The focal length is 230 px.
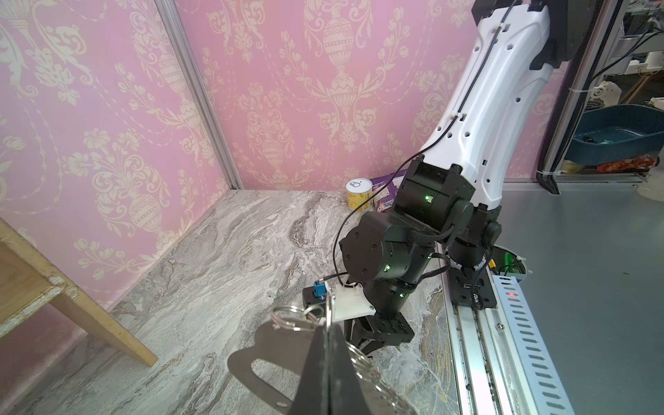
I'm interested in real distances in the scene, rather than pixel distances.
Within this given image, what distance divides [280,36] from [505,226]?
2.380 ft

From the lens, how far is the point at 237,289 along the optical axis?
1.701 feet

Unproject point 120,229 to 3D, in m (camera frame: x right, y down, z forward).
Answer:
(-0.515, 0.061, 0.575)

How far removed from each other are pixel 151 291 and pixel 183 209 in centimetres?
26.7

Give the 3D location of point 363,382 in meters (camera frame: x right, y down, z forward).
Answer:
(0.018, 0.085, 0.119)

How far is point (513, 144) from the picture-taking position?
33.6 centimetres

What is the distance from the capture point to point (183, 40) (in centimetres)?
69.0

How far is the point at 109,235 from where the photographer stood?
55.4 centimetres

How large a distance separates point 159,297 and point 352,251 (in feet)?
1.715

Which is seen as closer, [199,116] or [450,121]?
[450,121]

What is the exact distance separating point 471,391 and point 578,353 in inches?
6.51

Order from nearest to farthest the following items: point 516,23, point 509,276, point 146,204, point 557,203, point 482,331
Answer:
point 516,23 → point 482,331 → point 509,276 → point 557,203 → point 146,204

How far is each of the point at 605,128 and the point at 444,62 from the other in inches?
22.19

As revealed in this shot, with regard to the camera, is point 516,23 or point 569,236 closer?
point 516,23

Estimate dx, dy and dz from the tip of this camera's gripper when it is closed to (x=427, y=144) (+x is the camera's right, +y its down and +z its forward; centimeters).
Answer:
(12.5, -12.1, 19.9)

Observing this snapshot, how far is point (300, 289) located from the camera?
0.493m

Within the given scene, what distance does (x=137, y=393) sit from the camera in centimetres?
38.5

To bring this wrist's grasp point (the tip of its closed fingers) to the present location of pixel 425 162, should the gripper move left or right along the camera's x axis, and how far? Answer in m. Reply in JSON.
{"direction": "right", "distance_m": 0.120}

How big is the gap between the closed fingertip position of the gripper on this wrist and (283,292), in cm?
43.1

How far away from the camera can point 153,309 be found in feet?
1.685

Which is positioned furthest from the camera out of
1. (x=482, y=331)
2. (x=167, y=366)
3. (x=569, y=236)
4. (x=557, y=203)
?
(x=557, y=203)

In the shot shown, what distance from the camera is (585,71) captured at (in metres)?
0.498

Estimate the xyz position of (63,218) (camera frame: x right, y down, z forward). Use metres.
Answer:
(-0.543, 0.028, 0.476)

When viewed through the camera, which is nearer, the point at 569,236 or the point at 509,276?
the point at 509,276

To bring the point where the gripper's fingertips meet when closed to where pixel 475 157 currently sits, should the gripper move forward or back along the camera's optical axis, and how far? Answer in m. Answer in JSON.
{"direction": "forward", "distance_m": 0.175}

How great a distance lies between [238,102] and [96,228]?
19.45 inches

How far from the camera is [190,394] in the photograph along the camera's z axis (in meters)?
0.372
